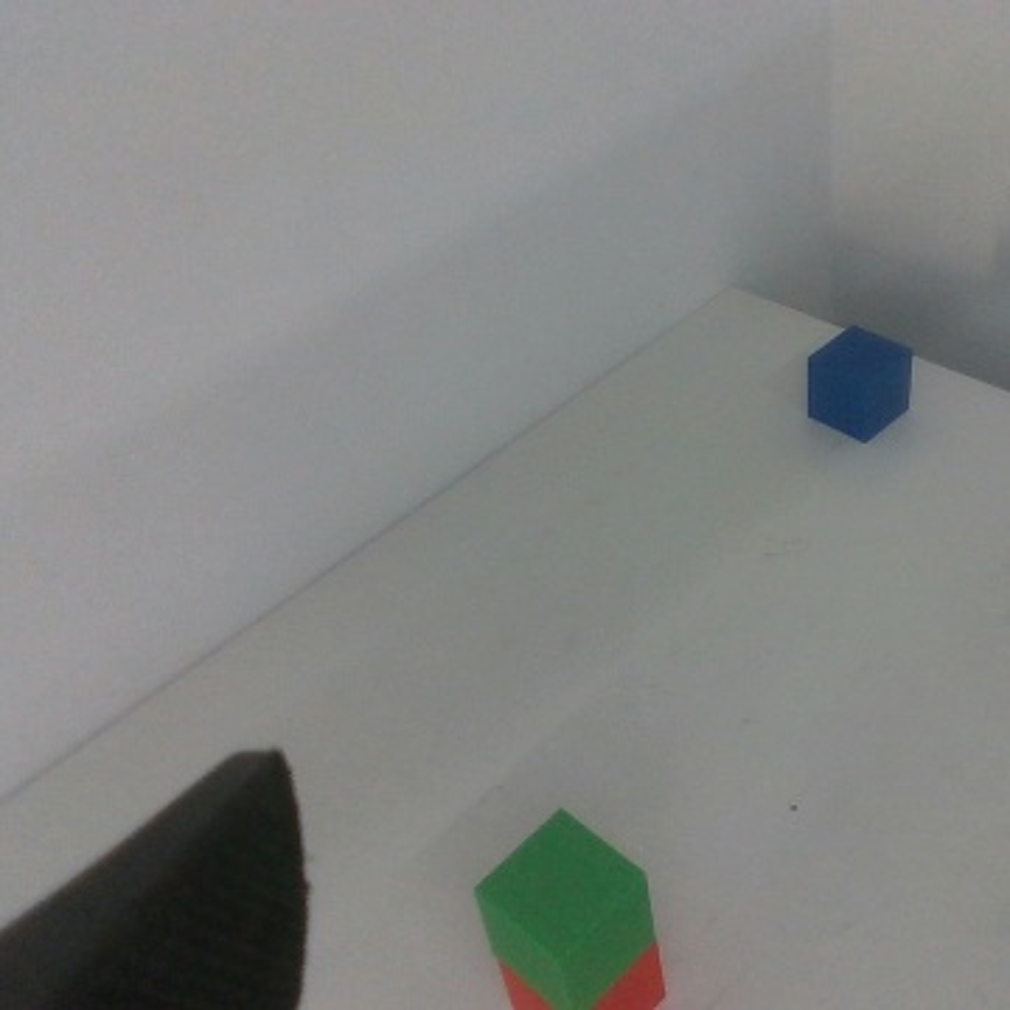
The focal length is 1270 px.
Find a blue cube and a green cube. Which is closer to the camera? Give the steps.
Blue cube: at (859, 385), depth ≈ 83.9 cm
Green cube: at (568, 904), depth ≈ 50.1 cm
Comparison: 50.1 < 83.9
Closer to the camera: green cube
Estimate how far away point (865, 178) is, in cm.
108.4
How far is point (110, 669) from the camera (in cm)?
72.4
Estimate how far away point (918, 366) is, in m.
0.928
